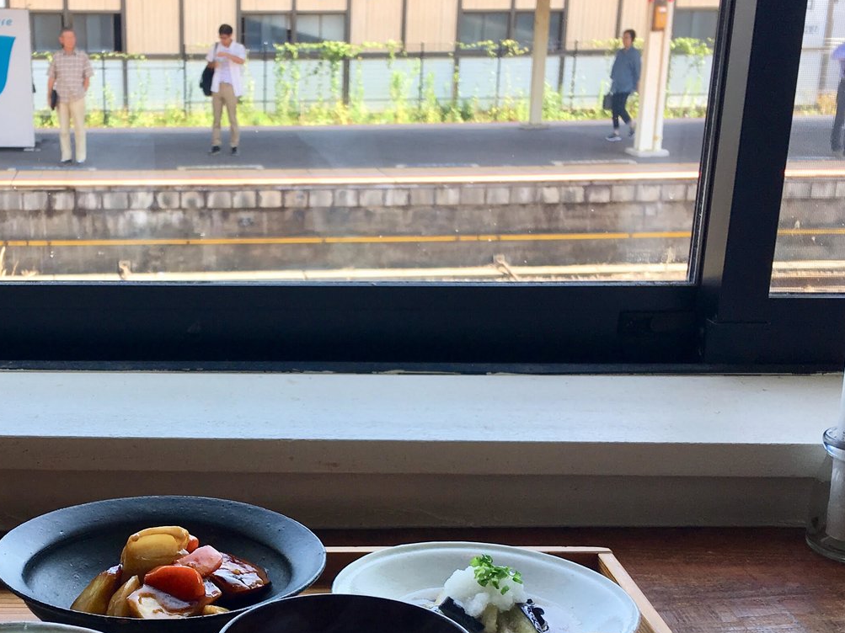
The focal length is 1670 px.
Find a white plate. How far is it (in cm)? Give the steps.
Location: (539, 583)
Edge pixels: (345, 567), (639, 615)
Span in pixels = √((639 − 345)² + (615 − 567)²) = 298 px
Real span ≈ 16.2 cm
Distance = focal length × real span ÷ span in pixels = 1670 × 16.2 ÷ 298 = 90.8 cm
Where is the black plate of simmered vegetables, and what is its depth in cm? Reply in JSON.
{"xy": [150, 529], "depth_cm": 87.0}
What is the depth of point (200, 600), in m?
0.80
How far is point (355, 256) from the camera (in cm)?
131.9
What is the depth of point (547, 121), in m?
1.31
